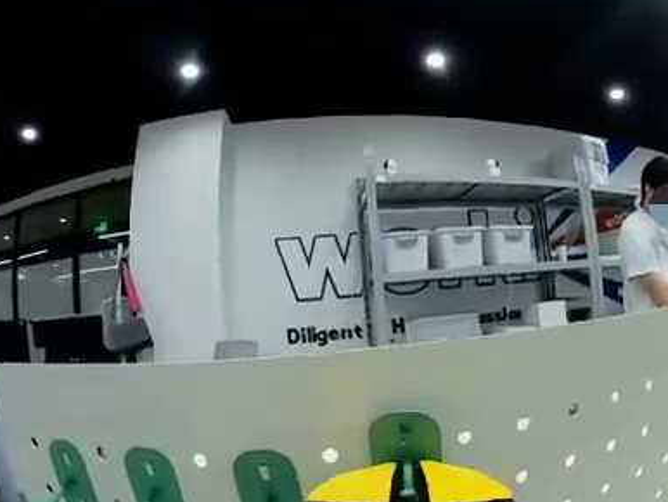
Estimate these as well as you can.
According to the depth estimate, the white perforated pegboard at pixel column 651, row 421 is 12 centimetres from the camera.
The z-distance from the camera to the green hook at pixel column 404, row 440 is 11 centimetres.
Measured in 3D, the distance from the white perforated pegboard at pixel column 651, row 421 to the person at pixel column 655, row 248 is 147 centimetres.
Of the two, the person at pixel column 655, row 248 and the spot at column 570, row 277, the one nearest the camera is the person at pixel column 655, row 248.
